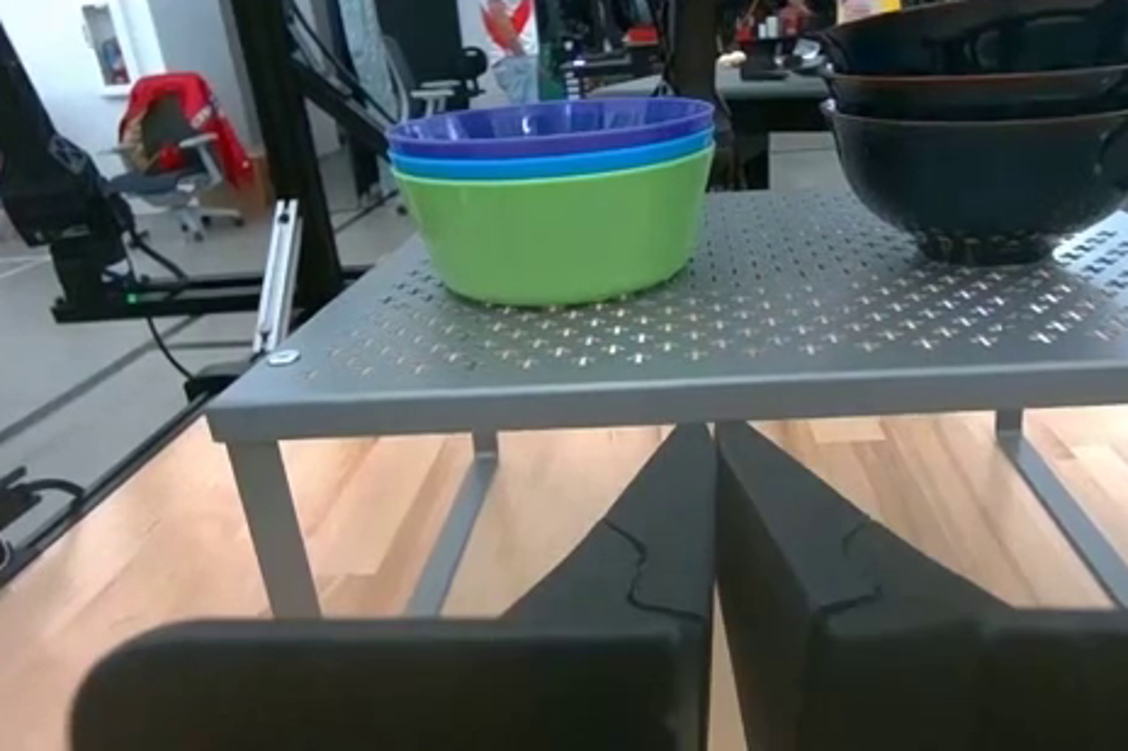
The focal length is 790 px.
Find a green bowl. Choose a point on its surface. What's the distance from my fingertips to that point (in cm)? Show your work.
Where the fingertips would meet: pixel (721, 452), depth ≈ 10.9 cm
Green bowl: pixel (562, 236), depth ≈ 24.8 cm
Forward = object depth − fingertip depth = 24.8 − 10.9 = 13.9 cm
Right of the fingertips ≈ -3.6 cm
Down from the fingertips ≈ -4.4 cm
Total distance = √(forward² + right² + down²) = √(13.9² + (-3.6)² + (-4.4)²) = 15.0 cm
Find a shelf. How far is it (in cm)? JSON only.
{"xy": [844, 326], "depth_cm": 23.3}
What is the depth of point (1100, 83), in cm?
21.5
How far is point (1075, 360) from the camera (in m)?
0.201
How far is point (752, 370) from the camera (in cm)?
21.0
